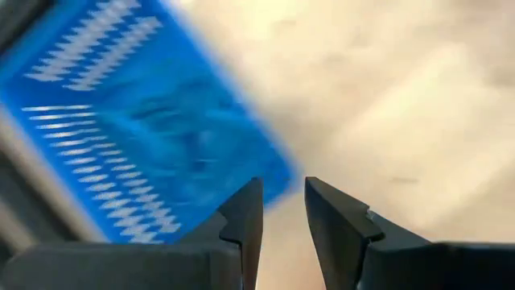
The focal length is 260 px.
**sideways and vertical correction to aim the gripper at the blue basket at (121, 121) in metres? A rough figure will do. Reply in plain English.**
Move 0.12 m left and 0.01 m up.

**From this vantage point, how far off is the blue basket in metres? A rough figure will do. Reply in plain English.**
Somewhere near 0.20 m.

